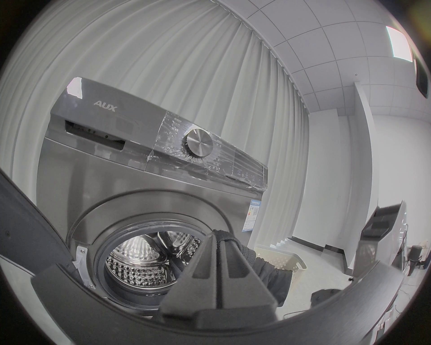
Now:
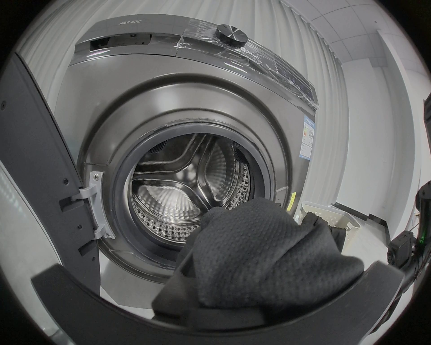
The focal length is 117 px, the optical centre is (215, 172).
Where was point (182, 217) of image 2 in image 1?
[141, 260]
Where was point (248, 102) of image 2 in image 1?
[201, 204]
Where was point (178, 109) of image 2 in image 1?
[146, 213]
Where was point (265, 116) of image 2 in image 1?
[214, 211]
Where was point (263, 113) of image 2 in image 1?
[213, 210]
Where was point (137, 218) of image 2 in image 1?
[108, 270]
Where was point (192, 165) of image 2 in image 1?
hidden
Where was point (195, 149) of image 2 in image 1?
hidden
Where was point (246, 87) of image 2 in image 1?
[201, 194]
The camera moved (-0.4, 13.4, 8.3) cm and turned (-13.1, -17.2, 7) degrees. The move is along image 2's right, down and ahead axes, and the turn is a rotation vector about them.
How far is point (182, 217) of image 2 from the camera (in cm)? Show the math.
Match in image 1: (141, 260)
Lens distortion: too large to triangulate
Depth by eye ≈ 50.1 cm
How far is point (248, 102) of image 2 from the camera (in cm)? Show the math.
Match in image 1: (201, 204)
Lens distortion: too large to triangulate
Depth by eye ≈ 18.4 cm
